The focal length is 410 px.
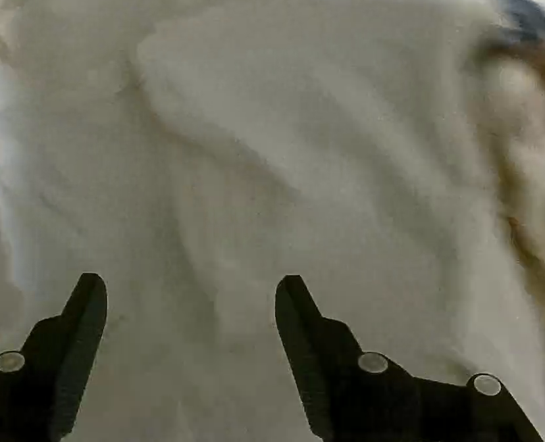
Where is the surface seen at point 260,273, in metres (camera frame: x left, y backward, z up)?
(0.005, -0.194, -0.025)

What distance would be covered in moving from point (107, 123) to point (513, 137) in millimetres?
215

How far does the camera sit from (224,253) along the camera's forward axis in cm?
19.6

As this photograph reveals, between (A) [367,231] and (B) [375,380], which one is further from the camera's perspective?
(A) [367,231]

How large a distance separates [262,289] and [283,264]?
1.6 centimetres

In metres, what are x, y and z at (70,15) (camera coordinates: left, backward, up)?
(0.119, -0.200, 0.126)

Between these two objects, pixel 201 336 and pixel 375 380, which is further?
pixel 201 336

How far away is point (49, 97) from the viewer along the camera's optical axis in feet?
0.669

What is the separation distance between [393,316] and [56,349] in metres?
0.156

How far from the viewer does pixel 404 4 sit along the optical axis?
17.4 cm

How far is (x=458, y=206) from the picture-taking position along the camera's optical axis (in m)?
0.183

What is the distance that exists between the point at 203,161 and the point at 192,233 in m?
0.036

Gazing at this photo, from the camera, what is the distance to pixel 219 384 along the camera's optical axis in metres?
0.199

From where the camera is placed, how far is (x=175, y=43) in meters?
0.192

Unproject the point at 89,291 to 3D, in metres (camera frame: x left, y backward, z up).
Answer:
(0.047, -0.097, -0.020)

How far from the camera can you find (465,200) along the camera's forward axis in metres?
0.182

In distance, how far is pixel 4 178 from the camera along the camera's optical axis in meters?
0.211

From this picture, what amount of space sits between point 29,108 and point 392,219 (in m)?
0.214

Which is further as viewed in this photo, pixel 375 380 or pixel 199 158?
pixel 199 158

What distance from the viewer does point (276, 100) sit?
7.36 inches

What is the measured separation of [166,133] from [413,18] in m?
0.141
